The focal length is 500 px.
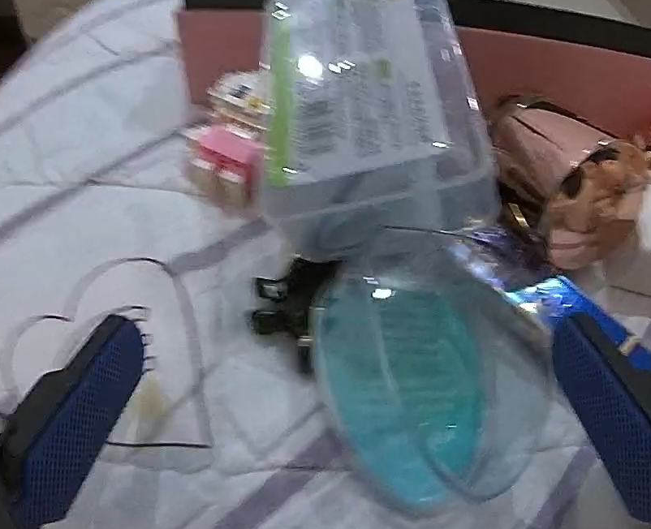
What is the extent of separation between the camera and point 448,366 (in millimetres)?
126

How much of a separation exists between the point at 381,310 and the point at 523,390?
50 mm

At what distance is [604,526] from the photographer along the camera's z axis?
10.4cm

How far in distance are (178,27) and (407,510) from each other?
192 millimetres

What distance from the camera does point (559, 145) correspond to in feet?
0.477

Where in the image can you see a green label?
(364, 96)

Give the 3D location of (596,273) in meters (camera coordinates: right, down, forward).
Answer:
(0.095, 0.007, 0.159)

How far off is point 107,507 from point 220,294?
73 mm

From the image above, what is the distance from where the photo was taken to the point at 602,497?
11.2 cm

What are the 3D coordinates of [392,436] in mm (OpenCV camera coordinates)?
(16, 42, 117)

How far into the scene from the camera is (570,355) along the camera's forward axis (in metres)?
0.100

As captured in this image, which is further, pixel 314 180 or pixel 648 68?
pixel 648 68

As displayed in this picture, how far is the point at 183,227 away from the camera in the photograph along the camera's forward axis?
167 mm

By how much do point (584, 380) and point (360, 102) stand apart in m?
0.087

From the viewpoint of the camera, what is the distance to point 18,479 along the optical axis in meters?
0.064

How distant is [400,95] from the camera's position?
122mm

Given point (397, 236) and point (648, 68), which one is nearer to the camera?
point (397, 236)
